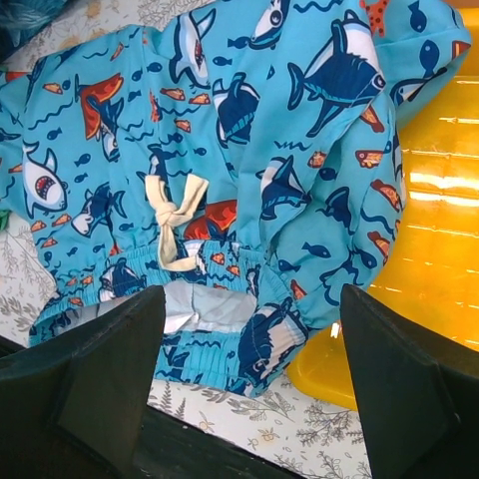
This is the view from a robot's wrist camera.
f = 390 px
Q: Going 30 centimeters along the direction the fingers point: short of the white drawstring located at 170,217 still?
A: nope
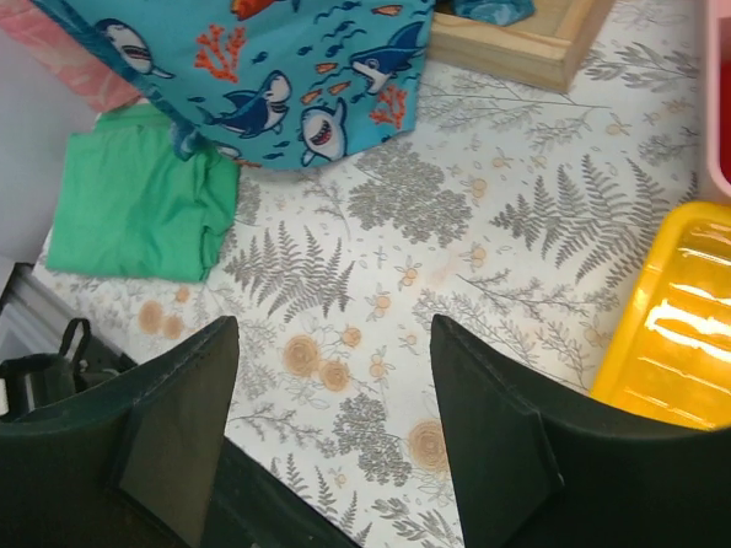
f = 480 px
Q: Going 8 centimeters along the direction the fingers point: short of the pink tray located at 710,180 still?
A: yep
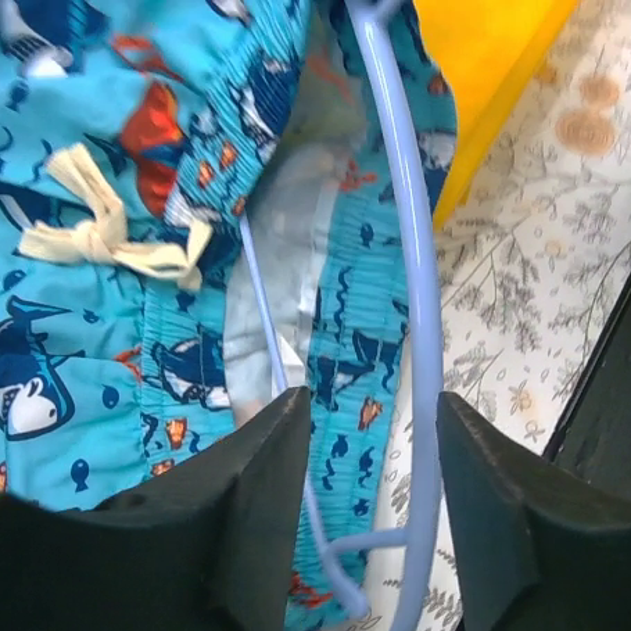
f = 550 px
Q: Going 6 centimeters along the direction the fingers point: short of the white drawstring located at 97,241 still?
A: yep
